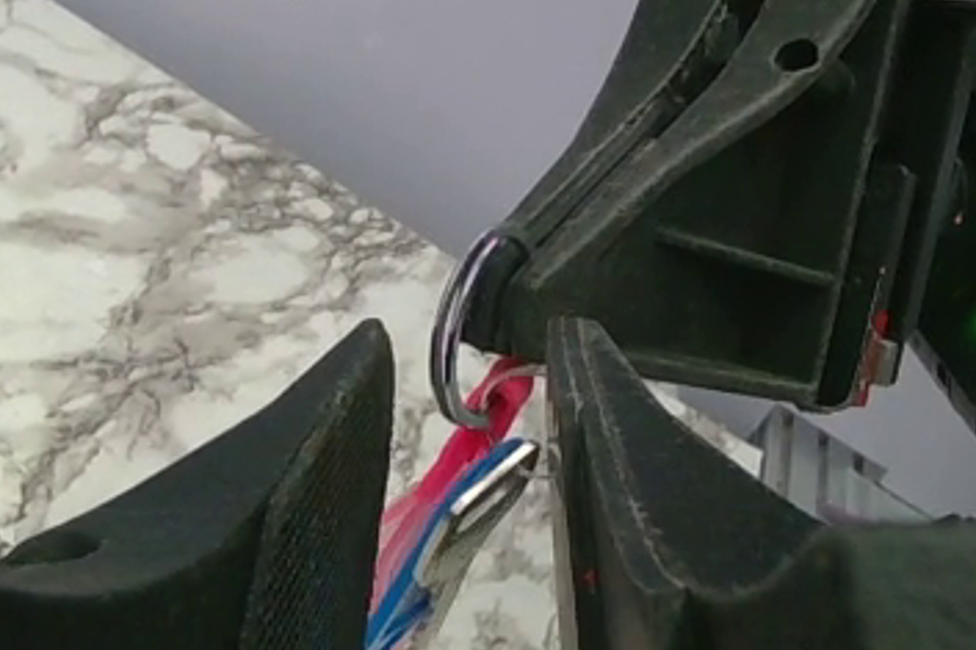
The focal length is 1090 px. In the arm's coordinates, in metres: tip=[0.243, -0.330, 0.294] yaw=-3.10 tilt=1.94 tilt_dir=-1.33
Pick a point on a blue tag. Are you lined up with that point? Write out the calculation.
Blue tag: at (410, 593)
Going straight down, the gripper lands: below the image
Gap right in the image ~ 0.012 m
Gap up in the image ~ 0.000 m
Image right, in the arm's axes = (cos(yaw), sin(yaw)) = (cos(-3.10), sin(-3.10)) = (-0.999, -0.042)
Image up, in the arm's axes = (-sin(yaw), cos(yaw)) = (0.042, -0.999)
Move = gap right * image right + gap up * image up = 0.012 * (-0.999, -0.042) + 0.000 * (0.042, -0.999) = (-0.012, -0.001) m
New position = tip + move = (0.243, -0.330) + (-0.012, -0.001) = (0.231, -0.331) m
Distance to move = sqrt((-0.012)**2 + (-0.001)**2) = 0.012 m
Lined up (within 0.02 m)? 0.012 < 0.02, so yes
